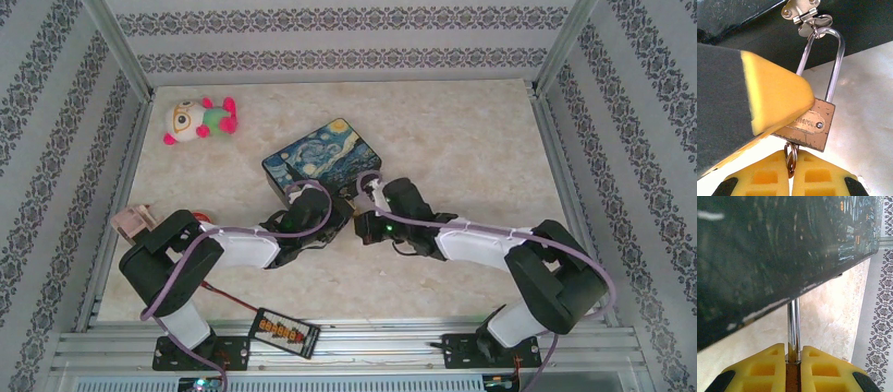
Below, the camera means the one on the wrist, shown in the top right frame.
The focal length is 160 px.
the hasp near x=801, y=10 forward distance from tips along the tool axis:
35 mm.
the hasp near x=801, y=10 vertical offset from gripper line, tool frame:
Up by 78 mm.
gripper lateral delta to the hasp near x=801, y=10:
Right by 7 mm.
